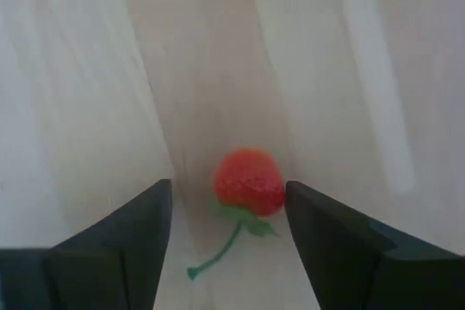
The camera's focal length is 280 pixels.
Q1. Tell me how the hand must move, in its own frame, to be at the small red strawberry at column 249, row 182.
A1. Right 0.01 m, up 0.01 m, back 0.00 m

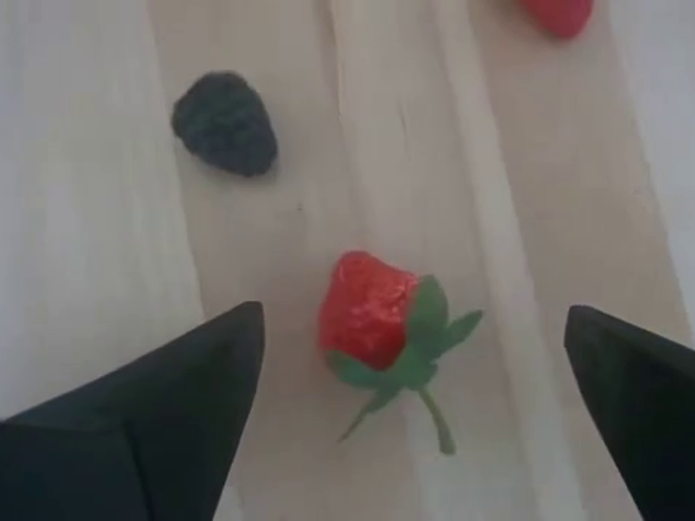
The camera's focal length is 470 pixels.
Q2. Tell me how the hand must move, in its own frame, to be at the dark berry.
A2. Left 0.05 m, up 0.05 m, forward 0.03 m

